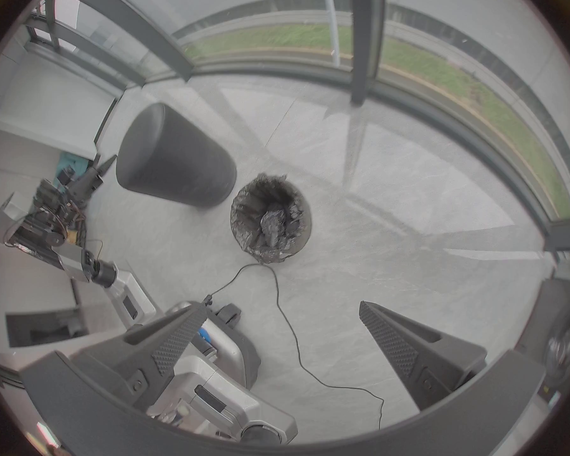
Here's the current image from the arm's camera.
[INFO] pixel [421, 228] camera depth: 21 inches
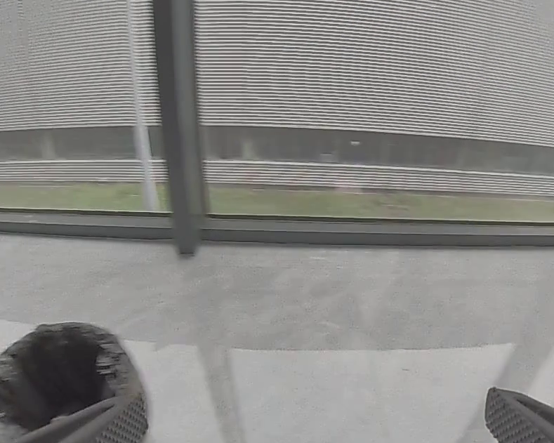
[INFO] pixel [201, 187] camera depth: 45 inches
